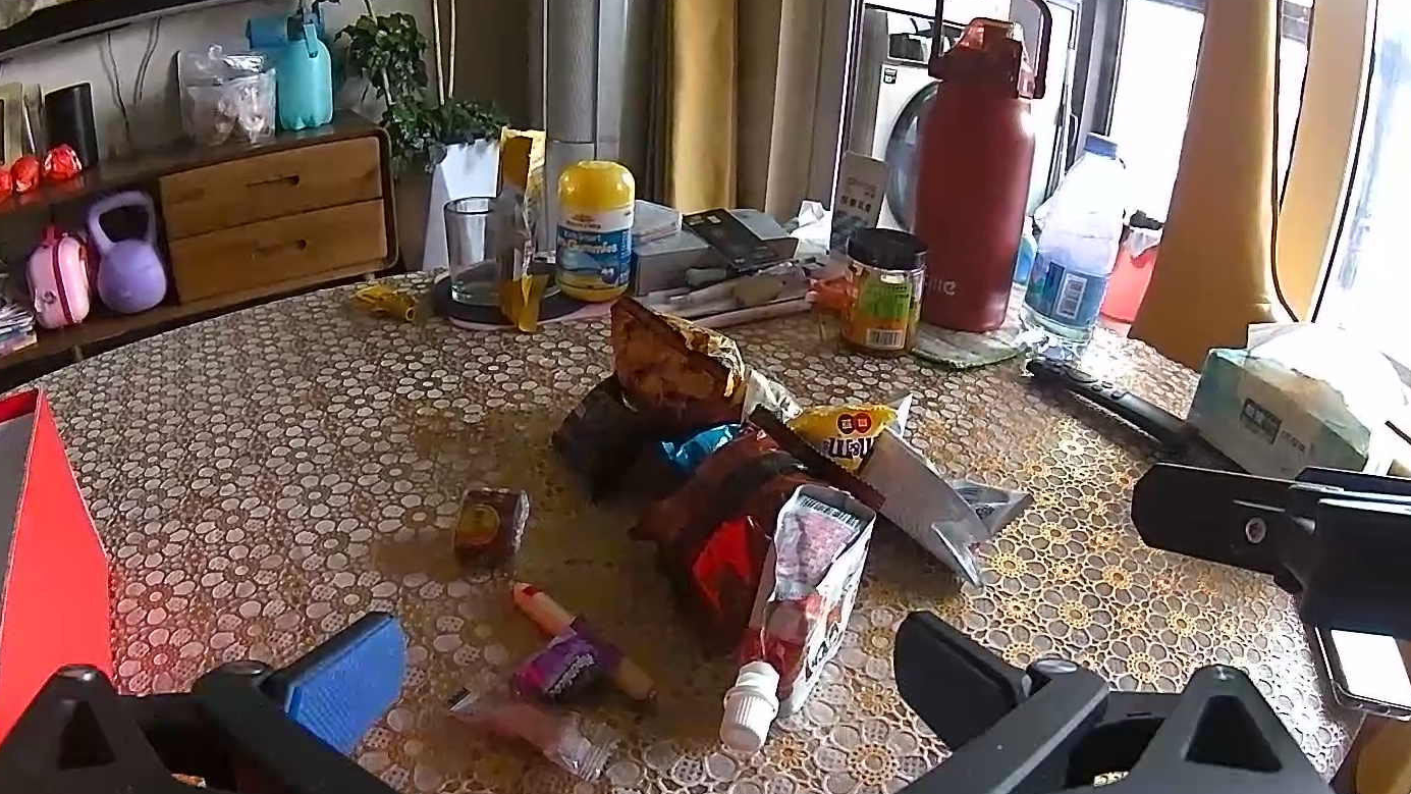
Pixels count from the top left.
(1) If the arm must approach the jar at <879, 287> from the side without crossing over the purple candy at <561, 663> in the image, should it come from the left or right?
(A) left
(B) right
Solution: (B) right
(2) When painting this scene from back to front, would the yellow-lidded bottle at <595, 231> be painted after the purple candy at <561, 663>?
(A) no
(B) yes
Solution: (A) no
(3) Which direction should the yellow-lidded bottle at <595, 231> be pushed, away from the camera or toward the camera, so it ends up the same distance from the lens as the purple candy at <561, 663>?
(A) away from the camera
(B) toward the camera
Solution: (B) toward the camera
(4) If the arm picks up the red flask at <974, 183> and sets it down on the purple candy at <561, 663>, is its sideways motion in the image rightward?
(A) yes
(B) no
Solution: (B) no
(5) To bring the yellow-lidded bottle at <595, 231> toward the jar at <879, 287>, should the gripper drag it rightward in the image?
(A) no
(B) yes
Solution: (B) yes
